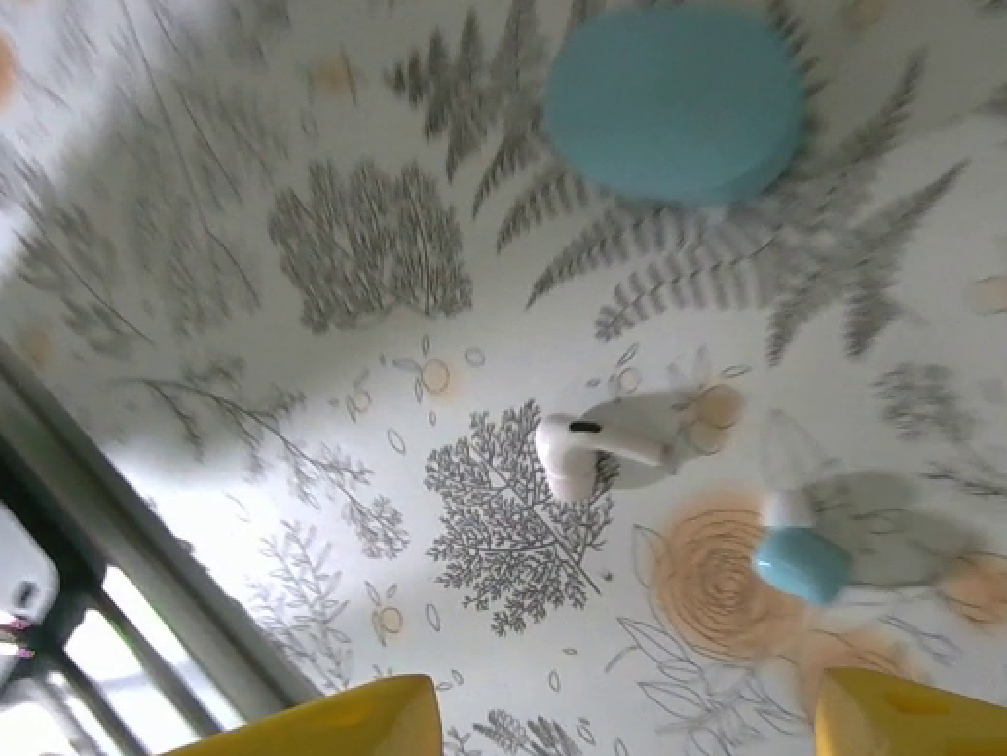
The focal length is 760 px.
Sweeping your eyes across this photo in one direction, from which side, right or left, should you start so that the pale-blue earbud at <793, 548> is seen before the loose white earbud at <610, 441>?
right

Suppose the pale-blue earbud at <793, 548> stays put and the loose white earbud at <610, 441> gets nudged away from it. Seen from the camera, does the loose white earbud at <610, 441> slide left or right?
left

